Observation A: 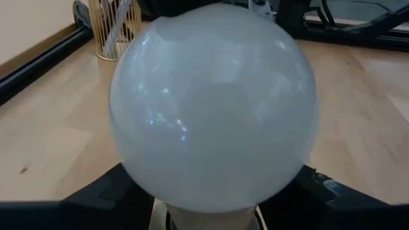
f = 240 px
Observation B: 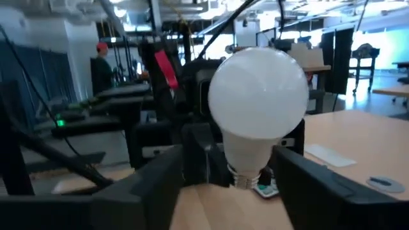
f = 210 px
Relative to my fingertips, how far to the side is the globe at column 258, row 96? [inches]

0.7 inches right

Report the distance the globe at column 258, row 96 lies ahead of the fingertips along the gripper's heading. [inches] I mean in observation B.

0.5 inches

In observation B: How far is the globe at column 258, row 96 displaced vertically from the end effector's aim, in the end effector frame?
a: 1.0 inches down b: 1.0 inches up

b

